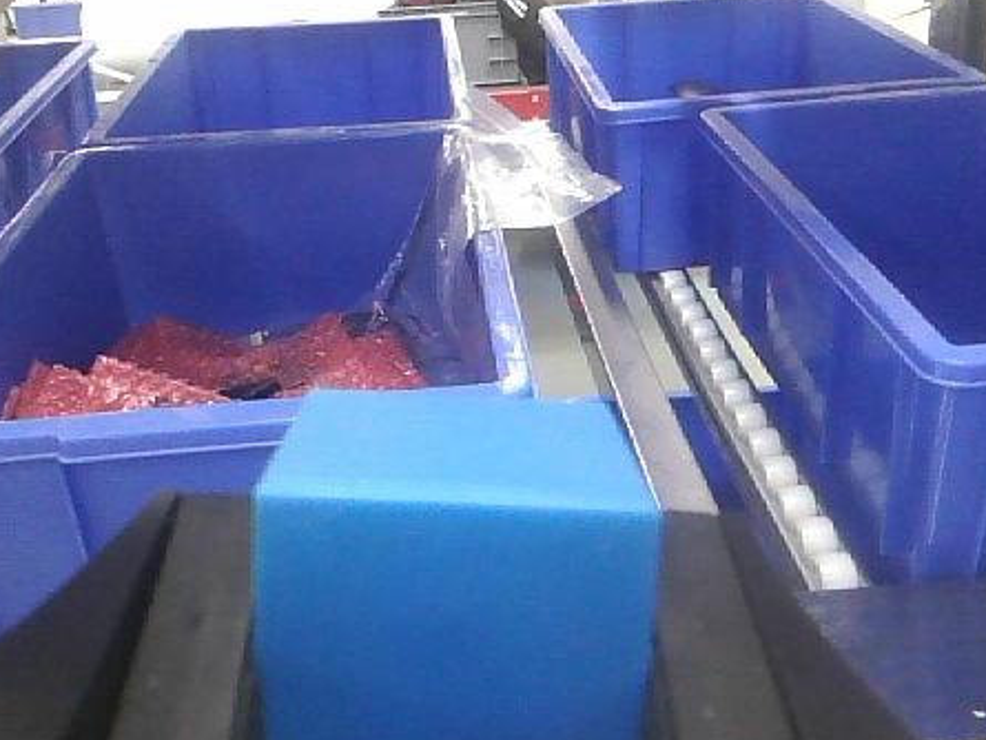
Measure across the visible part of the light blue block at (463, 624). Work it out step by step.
Physical size: about 3.3 cm
Opposite edges: (258, 624), (654, 624)
Size in pixels = 654 - 258 = 396 px
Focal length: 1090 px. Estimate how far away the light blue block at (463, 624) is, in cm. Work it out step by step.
Distance from the camera = focal length * physical size / size in pixels = 1090 * 3.3 / 396 = 9.1 cm
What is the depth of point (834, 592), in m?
0.592
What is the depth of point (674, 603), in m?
0.095
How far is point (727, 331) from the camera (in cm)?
93.6
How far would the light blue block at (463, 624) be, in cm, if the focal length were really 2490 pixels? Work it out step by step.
Distance from the camera = focal length * physical size / size in pixels = 2490 * 3.3 / 396 = 20.8 cm
